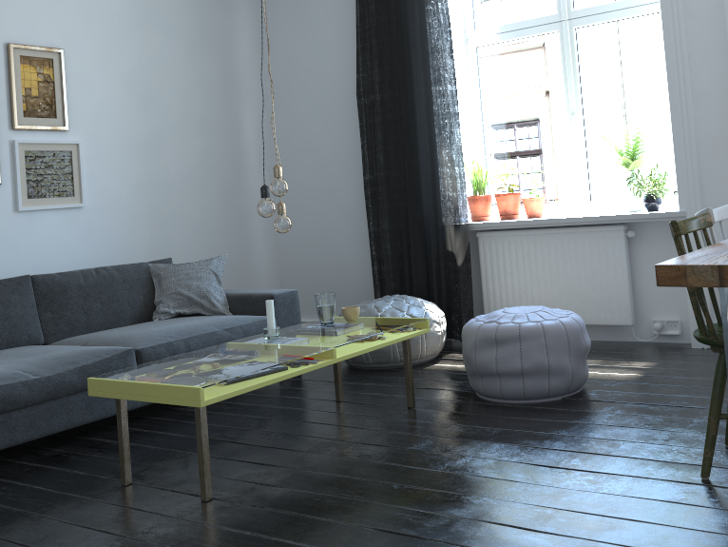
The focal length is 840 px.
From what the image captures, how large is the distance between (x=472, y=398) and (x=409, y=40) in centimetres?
256

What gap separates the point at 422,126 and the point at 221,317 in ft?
5.94

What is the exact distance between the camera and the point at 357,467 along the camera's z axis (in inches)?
125

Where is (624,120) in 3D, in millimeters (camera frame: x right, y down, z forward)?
(1685, -980, 5255)

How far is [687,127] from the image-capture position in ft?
14.9

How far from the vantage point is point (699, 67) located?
14.7 feet

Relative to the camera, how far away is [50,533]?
283cm

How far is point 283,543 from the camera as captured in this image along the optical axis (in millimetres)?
2549

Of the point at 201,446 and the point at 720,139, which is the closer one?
the point at 201,446

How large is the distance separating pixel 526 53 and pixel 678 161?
1493 millimetres

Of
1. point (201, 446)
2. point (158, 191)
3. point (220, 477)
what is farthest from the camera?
point (158, 191)

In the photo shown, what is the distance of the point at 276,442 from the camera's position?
360 centimetres

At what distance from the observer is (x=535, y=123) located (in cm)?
563

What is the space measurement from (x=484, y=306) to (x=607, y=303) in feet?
2.77

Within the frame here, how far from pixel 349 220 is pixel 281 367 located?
294 cm

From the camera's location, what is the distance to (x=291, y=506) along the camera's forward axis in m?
2.84

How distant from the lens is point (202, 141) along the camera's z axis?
234 inches

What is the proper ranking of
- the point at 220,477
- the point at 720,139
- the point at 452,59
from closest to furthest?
the point at 220,477
the point at 720,139
the point at 452,59

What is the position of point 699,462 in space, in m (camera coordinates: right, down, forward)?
(1.13, 0.63, 2.87)

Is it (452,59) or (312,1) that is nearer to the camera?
(452,59)

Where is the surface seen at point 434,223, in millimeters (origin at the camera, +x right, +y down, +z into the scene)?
(465, -330, 5478)

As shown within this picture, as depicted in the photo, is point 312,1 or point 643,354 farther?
point 312,1

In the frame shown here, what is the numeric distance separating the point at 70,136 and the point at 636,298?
3549mm
